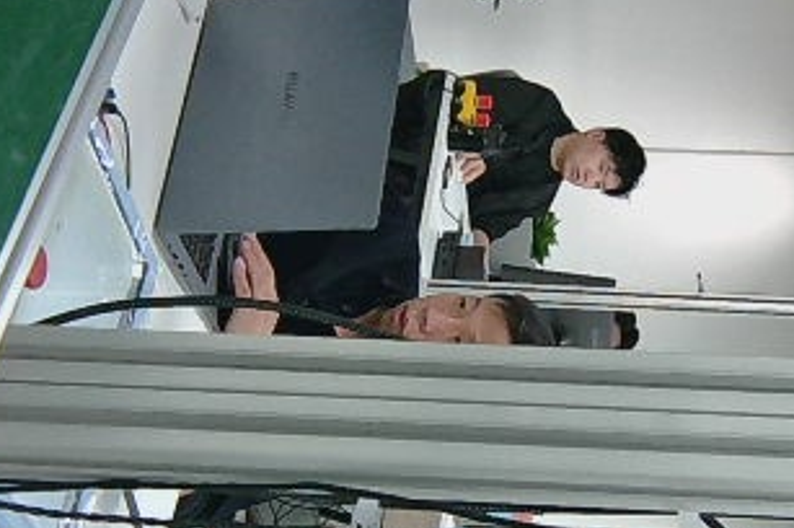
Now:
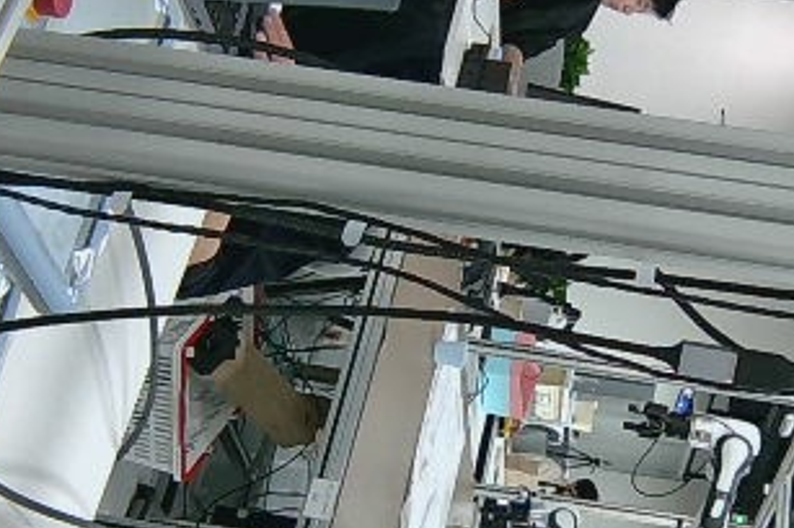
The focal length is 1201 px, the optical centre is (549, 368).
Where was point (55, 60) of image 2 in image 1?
[42, 356]
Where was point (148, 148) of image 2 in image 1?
[138, 443]
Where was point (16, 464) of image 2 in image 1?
out of view
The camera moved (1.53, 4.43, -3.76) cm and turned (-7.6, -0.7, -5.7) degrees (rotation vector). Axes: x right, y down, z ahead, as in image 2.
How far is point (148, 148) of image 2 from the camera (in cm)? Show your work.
Match in image 1: (138, 443)
Lens distortion: small
With the camera's turn undone = (138, 443) rotated by (7.6, 0.7, 5.7) degrees = (156, 243)
Parallax in y = 243 − 148 = 95 px
Pixels from centre = 243 − 368 = -125 px
Depth = (focal length × move down − pixels from centre × move ahead) ÷ parallax = (1201 × 4.43 − (-125) × (-3.76)) ÷ 95 = (5320.43 − 470) ÷ 95 = 4850.43 ÷ 95 = 51.1 cm
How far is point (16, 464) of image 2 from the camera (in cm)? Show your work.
Match in image 1: out of view, so can't triangulate
Depth ≈ 98.8 cm
